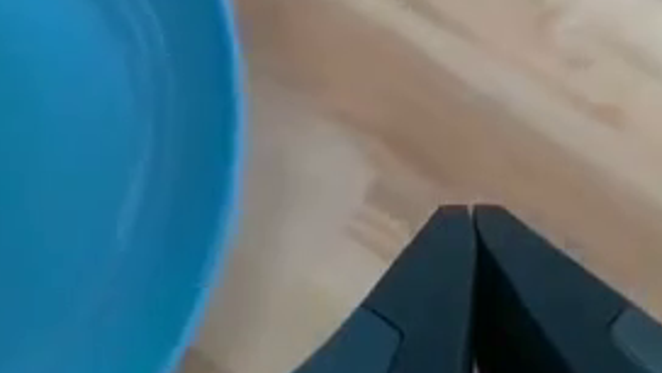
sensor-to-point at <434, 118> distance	249 mm
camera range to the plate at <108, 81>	258 mm
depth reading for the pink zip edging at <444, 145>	Pink zip edging not found
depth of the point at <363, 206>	249 mm
